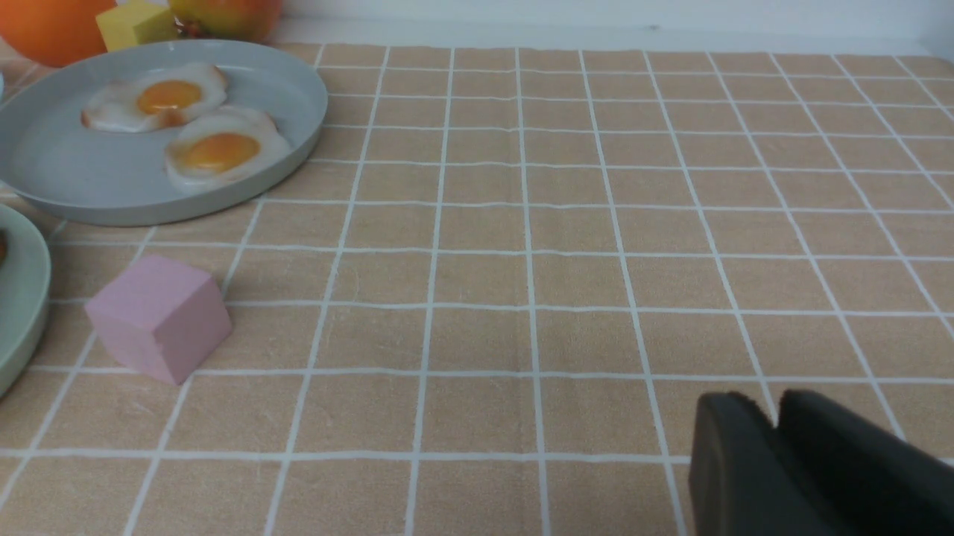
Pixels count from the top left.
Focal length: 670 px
What's the range from the camera to the pink cube? Report lengths in mm. A rough figure will do. Say it as you would aloud. Answer: two hundred sixty-one millimetres
Tell me if the pink cube is wider than 30 millimetres. Answer: yes
